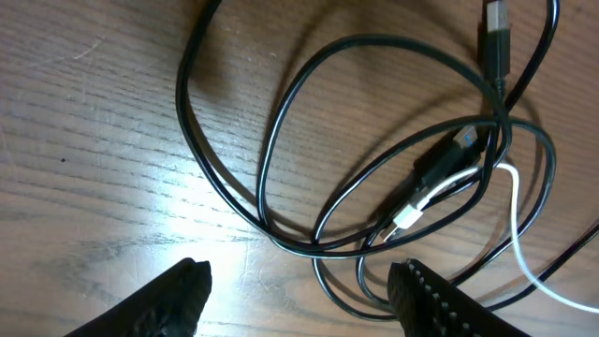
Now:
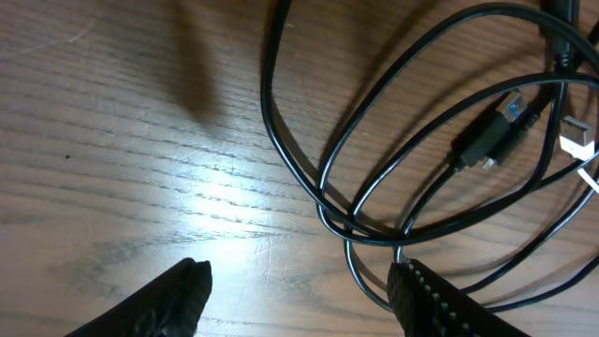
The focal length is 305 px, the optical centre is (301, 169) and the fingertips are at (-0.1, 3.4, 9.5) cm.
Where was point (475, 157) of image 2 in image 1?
[435, 177]
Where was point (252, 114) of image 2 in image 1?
[236, 129]
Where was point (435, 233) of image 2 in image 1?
[398, 242]
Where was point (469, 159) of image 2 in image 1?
[429, 179]
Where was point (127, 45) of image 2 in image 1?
[127, 64]
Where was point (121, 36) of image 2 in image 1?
[122, 56]
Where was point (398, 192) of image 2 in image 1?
[365, 204]
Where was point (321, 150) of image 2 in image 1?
[297, 163]
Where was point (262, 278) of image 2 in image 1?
[239, 280]
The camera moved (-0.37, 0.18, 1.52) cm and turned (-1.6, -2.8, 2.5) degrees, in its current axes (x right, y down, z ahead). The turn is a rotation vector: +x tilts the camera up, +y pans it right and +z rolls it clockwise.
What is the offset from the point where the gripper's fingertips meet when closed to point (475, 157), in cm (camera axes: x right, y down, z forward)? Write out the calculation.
In image 1: (435, 177)
Lens distortion: small
Corrected for the turn = (435, 177) rotated by (1.6, 2.8, -2.5) degrees = (453, 162)
Disparity in x = 453 − 475 = -22 px
Pixels from centre = 453 − 301 = 152 px
Depth = (focal length × move right − pixels from centre × move ahead) / disparity = (305 × (-0.37) − 152 × 1.52) / (-22) = (-112.85 − 231.04) / (-22) = -343.89 / (-22) = 15.6 cm
Right of the camera = (x − centre x) × depth / focal length = (475 − 301) × 15.6 / 305 = 8.9 cm
Down from the camera = (y − centre y) × depth / focal length = (157 − 169) × 15.6 / 305 = -0.6 cm
Offset = (right, down, depth) − fingertips = (8.9, -0.6, 15.6) − (-0.1, 3.4, 9.5) = (9.0, -4.0, 6.1) cm
Between the fingers? no
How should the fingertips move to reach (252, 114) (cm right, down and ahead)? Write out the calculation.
In image 1: (236, 129)
Lens distortion: small
Corrected for the turn = (236, 129) rotated by (1.6, 2.8, -2.5) degrees = (249, 123)
Disparity in y = 123 − 114 = 9 px, too small to triangulate
Depth ≈ 12.6 cm
Right of the camera = (x − centre x) × depth / focal length = (252 − 301) × 12.6 / 305 = -2.0 cm
Down from the camera = (y − centre y) × depth / focal length = (114 − 169) × 12.6 / 305 = -2.3 cm
Offset = (right, down, depth) − fingertips = (-2.0, -2.3, 12.6) − (-0.1, 3.4, 9.5) = (-1.9, -5.7, 3.1) cm
Between the fingers? no
